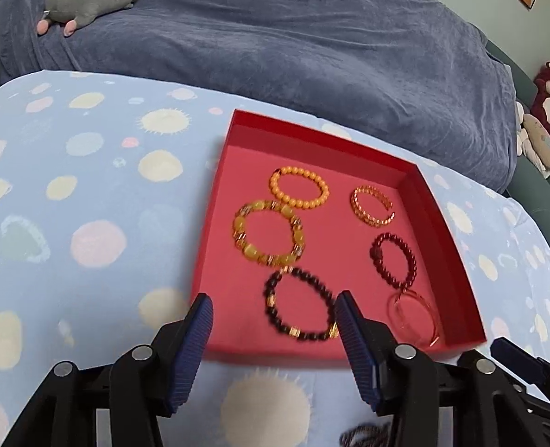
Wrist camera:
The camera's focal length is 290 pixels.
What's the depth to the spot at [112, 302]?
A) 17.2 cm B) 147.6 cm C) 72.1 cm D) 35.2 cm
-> A
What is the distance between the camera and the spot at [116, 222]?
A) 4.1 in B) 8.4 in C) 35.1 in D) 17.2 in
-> B
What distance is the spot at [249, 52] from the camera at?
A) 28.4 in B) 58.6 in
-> A
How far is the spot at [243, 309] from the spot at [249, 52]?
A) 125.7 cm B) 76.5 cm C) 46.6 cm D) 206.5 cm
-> B
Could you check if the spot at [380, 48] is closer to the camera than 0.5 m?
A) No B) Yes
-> A
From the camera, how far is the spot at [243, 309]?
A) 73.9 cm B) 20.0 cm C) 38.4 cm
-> B
